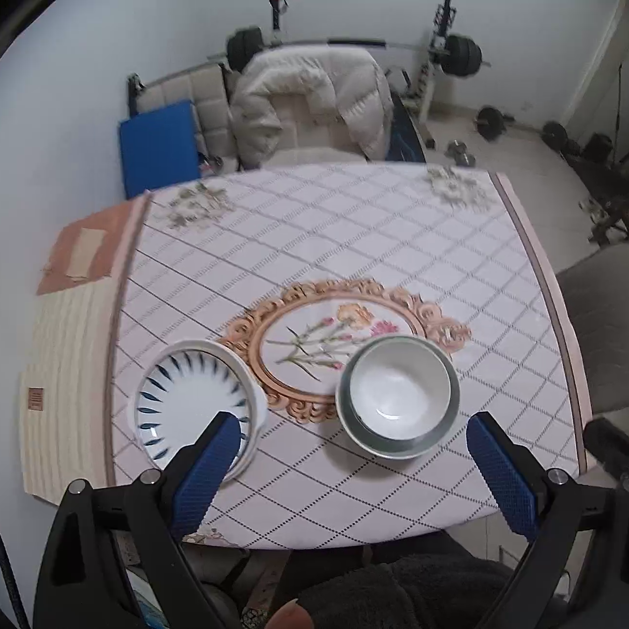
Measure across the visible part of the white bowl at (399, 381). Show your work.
Actual size ≈ 12.2 cm
Edge pixels: (377, 344), (422, 435)
Size in the image = √((422 − 377)² + (435 − 344)²) = 102 px
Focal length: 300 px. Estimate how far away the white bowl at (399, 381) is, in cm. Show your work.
Distance from the camera = focal length × actual size / size in the image = 300 × 12.2 / 102 = 35.9 cm
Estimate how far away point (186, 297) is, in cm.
44.4
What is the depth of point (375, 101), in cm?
81.5
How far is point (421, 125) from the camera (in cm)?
172.4
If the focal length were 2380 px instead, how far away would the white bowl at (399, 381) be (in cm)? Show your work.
Distance from the camera = focal length × actual size / size in the image = 2380 × 12.2 / 102 = 284.7 cm
